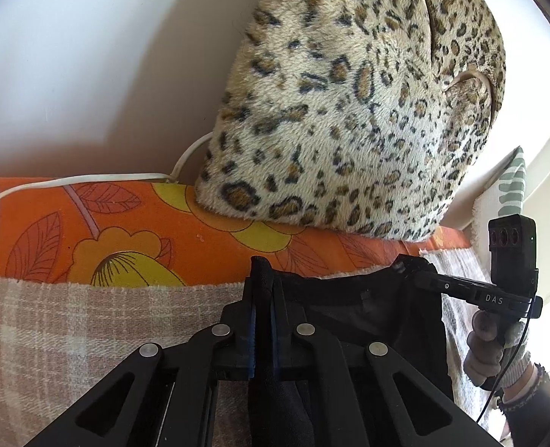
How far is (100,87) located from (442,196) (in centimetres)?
41.2

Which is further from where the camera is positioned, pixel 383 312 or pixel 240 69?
pixel 383 312

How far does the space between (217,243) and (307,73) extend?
0.128m

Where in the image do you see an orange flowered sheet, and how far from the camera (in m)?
(134, 237), 0.126 m

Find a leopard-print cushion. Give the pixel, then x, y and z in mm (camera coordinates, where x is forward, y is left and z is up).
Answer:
(362, 104), at (151, -67, 89)

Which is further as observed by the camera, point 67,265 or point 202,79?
point 202,79

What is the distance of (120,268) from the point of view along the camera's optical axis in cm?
11.1

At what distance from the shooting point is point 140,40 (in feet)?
0.407

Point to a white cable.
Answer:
(77, 180)

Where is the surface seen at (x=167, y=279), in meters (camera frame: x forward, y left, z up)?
(0.122, 0.062, -0.033)

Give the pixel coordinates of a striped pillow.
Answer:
[512,184]

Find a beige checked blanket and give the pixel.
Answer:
(58, 332)

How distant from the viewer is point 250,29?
0.103 meters

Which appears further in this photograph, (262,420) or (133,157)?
(133,157)

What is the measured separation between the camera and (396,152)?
0.634 ft

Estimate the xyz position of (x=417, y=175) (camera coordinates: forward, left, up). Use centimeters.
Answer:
(22.6, -16.3, 5.5)

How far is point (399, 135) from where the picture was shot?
0.182 meters

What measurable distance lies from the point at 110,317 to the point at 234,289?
76 millimetres

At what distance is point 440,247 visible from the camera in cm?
35.7

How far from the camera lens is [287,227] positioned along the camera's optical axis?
0.640 feet

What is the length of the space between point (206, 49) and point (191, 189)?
0.125 meters

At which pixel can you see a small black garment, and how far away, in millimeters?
(362,313), 165 millimeters

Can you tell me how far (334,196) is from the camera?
186 millimetres
